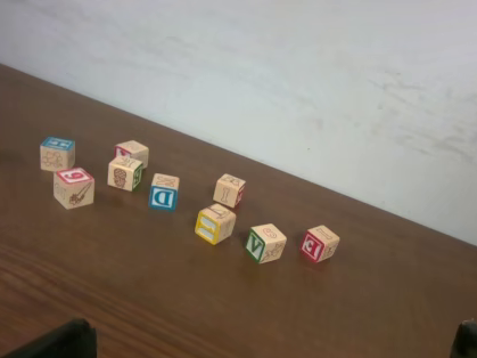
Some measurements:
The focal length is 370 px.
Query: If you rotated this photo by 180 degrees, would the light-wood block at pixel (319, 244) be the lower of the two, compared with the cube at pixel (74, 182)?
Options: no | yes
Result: no
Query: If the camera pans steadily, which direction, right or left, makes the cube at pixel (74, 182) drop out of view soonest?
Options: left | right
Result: right
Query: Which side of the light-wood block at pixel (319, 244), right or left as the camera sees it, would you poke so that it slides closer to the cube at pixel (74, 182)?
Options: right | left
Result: right
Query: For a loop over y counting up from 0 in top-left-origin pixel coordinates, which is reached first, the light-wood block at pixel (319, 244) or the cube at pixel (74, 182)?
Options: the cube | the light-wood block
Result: the cube
